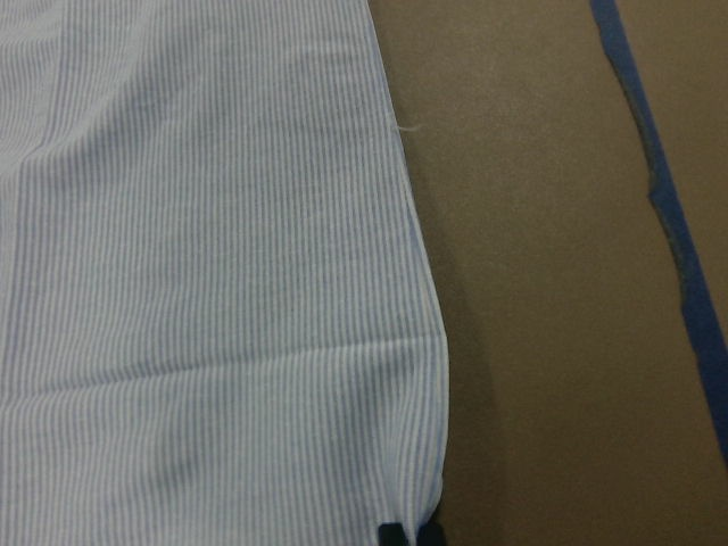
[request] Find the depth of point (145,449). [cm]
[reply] Estimated at 17.8 cm.
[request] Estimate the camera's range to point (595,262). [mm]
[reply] About 181 mm from the camera.
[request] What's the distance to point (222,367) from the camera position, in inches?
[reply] Around 7.3 in.
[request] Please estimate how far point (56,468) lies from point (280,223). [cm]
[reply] Approximately 11.5 cm.
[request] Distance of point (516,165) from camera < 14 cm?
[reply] No.
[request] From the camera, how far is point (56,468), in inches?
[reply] Maybe 7.1 in.
